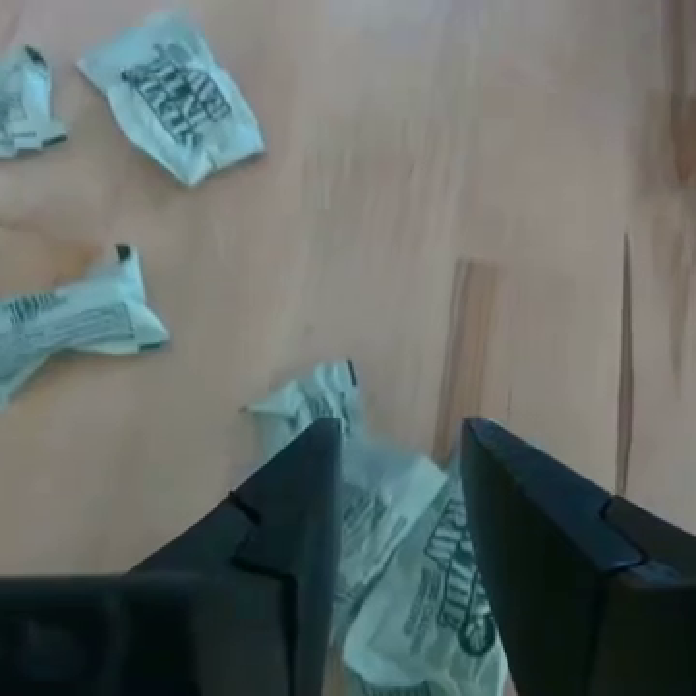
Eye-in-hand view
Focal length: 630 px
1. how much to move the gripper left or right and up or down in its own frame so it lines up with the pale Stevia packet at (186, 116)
The alignment correction needed for the pale Stevia packet at (186, 116) in gripper coordinates is 5.4 cm left and 5.4 cm up.
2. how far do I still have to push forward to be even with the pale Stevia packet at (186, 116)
In the pointing direction, the distance still to close between the jaws and the pale Stevia packet at (186, 116) is 7.8 cm.
